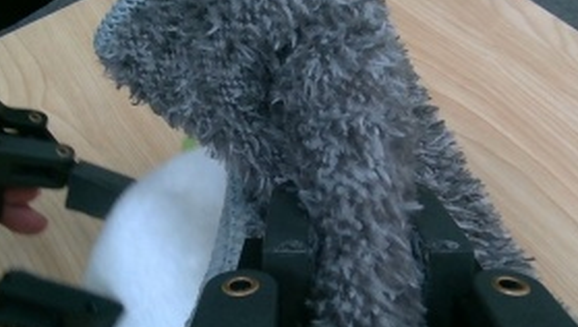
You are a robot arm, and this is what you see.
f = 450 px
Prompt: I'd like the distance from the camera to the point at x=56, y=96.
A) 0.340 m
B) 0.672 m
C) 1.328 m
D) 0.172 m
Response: A) 0.340 m

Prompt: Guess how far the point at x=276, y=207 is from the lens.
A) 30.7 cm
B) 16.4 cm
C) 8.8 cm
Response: C) 8.8 cm

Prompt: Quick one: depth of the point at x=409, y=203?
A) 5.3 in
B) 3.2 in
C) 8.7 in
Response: B) 3.2 in

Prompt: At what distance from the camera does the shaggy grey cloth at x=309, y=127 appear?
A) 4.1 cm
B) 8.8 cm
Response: B) 8.8 cm

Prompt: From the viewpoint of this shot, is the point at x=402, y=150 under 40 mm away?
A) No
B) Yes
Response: A) No

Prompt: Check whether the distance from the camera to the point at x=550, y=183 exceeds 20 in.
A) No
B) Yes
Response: A) No

